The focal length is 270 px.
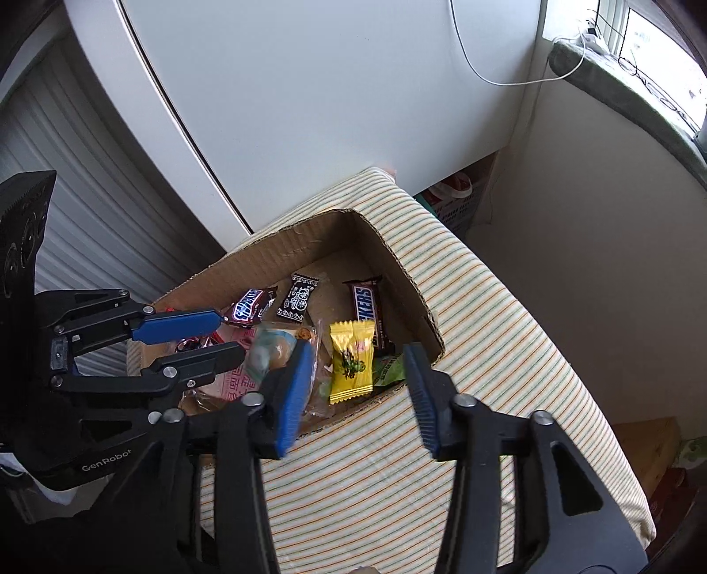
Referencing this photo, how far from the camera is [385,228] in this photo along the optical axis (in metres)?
0.31

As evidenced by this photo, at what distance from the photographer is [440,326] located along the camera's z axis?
0.26 meters

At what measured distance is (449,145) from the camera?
17.38 inches

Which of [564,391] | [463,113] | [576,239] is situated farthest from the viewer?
[576,239]

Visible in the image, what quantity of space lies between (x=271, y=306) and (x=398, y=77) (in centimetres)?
31.6

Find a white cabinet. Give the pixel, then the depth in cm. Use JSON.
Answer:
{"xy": [309, 88], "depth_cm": 23.1}

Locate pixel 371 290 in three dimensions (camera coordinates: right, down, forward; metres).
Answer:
(0.015, 0.010, 0.253)

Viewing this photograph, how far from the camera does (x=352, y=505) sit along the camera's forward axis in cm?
18.7

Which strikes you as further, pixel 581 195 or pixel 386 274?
pixel 581 195

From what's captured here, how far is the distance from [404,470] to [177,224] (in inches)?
18.86

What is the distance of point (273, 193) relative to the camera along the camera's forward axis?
0.32 metres

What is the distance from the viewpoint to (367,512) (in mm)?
182

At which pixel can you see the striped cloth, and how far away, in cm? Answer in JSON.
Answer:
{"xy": [477, 309], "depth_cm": 25.8}

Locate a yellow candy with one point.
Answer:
(351, 362)

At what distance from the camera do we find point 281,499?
19.2 centimetres

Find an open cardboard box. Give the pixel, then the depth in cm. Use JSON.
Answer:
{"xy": [309, 234], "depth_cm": 26.9}

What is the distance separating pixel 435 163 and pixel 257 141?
33.9 cm

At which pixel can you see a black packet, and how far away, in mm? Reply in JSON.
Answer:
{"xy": [300, 297], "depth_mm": 267}

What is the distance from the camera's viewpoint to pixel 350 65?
0.749 feet

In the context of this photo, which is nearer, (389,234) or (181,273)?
(389,234)

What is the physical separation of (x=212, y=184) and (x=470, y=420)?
0.29 meters

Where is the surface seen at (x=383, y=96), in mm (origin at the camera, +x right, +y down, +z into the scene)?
(35, -231, 287)
